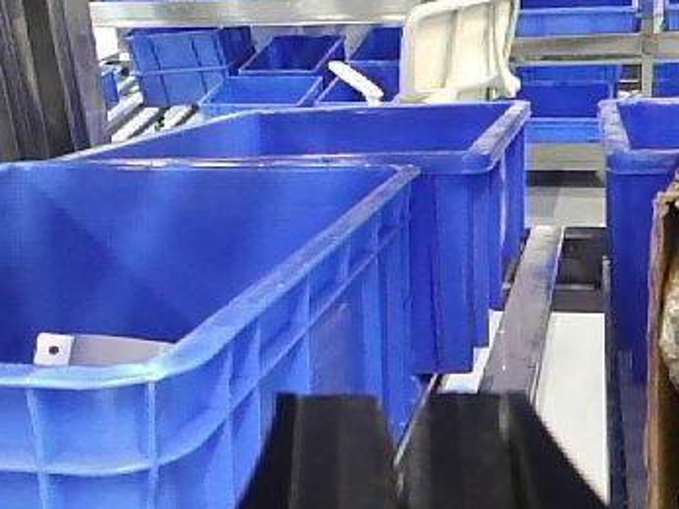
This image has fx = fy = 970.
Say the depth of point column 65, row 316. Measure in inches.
28.5 inches
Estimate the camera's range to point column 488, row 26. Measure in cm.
225.0 centimetres
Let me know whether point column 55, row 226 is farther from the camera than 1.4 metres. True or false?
False
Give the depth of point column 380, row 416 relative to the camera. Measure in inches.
4.3 inches
